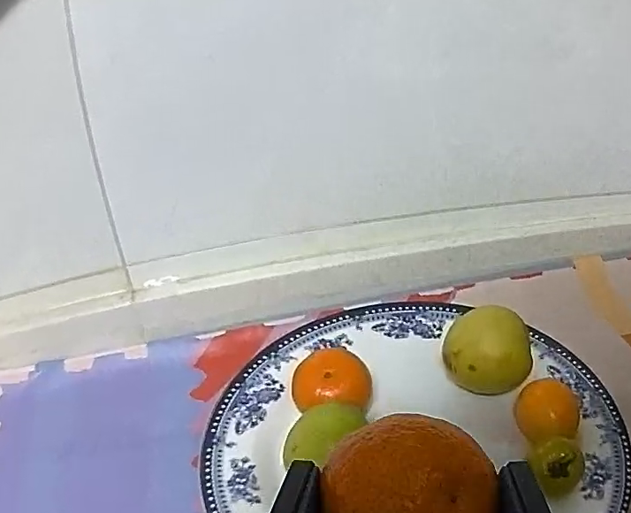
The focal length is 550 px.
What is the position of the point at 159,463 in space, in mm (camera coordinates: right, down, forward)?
(-86, 106, 266)

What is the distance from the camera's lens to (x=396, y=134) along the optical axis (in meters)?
0.319

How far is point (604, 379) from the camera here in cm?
27.9

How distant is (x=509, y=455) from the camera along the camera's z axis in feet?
0.793

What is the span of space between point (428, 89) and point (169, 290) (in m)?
0.199

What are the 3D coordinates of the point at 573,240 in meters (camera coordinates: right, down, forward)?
(0.183, -0.016, 0.359)

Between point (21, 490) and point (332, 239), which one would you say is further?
point (332, 239)

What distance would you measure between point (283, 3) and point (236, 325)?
0.197m

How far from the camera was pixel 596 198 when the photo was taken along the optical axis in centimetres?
36.2

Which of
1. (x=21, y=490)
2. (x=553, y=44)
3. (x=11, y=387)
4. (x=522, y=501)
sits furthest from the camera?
(x=11, y=387)

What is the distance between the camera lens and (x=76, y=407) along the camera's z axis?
1.000 ft

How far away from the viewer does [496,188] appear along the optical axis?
1.139 feet

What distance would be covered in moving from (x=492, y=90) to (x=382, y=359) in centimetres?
17.8

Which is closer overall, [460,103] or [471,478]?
[471,478]

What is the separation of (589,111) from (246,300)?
0.260m

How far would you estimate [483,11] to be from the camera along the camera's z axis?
0.285 m

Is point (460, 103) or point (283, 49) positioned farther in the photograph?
point (460, 103)

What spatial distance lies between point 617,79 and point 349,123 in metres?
0.187

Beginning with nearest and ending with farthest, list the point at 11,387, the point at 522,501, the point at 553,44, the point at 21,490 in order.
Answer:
the point at 522,501, the point at 21,490, the point at 553,44, the point at 11,387

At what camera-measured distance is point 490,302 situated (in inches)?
13.44

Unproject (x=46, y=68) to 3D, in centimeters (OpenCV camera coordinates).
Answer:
(-15.1, -10.7, 26.3)

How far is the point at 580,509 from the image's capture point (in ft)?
0.661

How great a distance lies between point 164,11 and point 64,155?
98 mm
